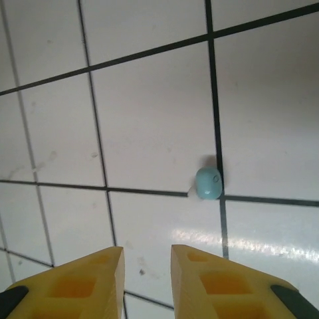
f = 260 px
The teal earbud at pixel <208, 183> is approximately 17 millimeters in width.
